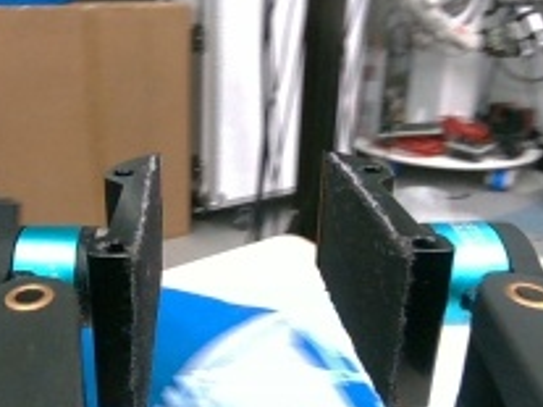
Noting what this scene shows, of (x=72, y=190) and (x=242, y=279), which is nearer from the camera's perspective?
(x=242, y=279)

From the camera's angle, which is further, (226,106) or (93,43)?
(226,106)

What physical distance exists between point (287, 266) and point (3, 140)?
1338 millimetres

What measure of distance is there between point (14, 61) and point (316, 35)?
0.917 meters

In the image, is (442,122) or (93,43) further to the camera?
(442,122)

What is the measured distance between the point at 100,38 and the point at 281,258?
1.308 m

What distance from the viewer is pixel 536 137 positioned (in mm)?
3234

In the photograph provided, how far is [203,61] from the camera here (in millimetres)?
2019

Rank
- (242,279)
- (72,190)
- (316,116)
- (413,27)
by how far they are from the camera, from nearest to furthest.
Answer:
1. (242,279)
2. (316,116)
3. (72,190)
4. (413,27)

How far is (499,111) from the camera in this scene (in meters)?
3.323

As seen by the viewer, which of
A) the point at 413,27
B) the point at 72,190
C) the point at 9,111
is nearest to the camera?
the point at 9,111

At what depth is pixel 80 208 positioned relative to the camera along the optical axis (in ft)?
6.308

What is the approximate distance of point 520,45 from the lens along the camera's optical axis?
2932 mm

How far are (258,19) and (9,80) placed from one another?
869 millimetres

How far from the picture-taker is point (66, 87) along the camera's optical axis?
5.778 ft

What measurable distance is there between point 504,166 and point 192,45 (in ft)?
5.615

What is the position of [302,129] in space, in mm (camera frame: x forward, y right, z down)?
(1531, 76, -195)

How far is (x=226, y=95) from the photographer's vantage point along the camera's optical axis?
6.617 ft

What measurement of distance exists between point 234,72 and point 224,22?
0.179m

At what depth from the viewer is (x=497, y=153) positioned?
3.019 m

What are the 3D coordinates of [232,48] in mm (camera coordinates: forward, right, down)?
(1967, -142, -539)

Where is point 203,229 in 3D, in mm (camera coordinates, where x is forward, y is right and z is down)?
(2280, -280, 104)

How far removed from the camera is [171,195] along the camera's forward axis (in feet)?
6.955
